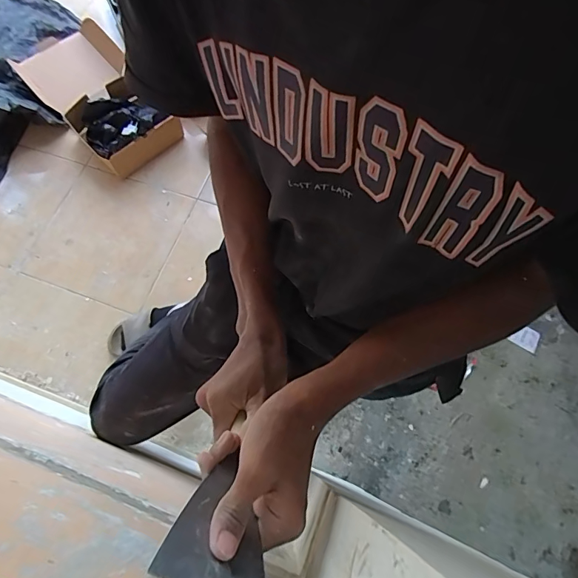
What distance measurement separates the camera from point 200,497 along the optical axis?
301 mm

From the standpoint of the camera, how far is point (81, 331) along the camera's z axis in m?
1.156

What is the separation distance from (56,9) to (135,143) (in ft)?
2.846

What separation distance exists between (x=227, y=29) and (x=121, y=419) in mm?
585

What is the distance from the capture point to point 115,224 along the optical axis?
128.3cm

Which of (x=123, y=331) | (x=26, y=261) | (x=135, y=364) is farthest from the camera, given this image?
(x=26, y=261)

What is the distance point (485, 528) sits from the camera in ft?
4.056

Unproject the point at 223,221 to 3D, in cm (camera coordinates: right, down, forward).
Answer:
(-7.0, -7.2, 44.6)

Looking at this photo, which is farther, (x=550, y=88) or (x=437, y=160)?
(x=437, y=160)

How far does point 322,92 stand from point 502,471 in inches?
54.70

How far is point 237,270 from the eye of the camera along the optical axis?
0.438m

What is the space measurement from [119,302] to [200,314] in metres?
0.722

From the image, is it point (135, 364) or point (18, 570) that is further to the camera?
point (135, 364)

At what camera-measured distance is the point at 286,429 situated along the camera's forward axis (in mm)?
312

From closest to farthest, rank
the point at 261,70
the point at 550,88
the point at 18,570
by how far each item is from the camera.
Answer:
the point at 550,88 < the point at 18,570 < the point at 261,70

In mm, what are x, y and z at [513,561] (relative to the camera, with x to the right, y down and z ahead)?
(584, 712, 1198)

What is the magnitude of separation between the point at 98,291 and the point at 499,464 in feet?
4.155

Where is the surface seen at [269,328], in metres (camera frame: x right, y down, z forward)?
(-0.020, 0.039, 0.421)

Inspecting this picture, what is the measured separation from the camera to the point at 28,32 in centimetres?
148.8

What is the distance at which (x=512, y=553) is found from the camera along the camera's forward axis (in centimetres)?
120.8

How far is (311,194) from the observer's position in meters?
0.302

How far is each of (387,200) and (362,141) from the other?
38 millimetres

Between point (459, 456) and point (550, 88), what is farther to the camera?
point (459, 456)
